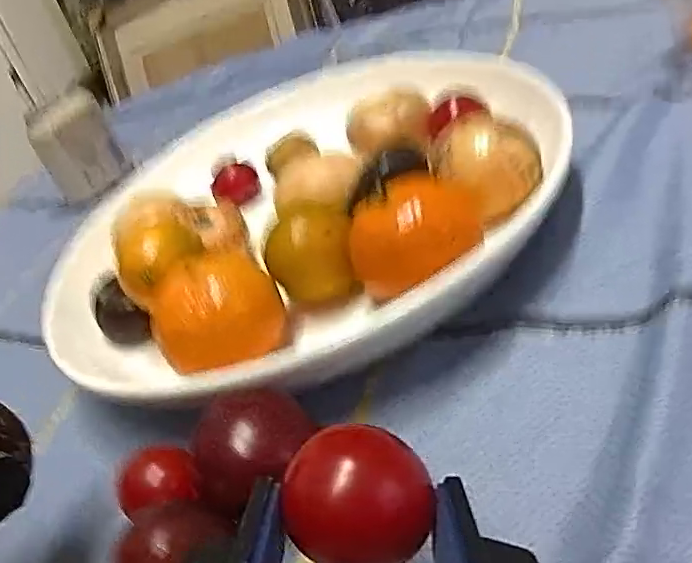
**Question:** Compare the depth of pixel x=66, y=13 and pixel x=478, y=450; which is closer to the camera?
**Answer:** pixel x=478, y=450

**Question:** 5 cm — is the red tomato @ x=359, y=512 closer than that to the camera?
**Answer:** No.

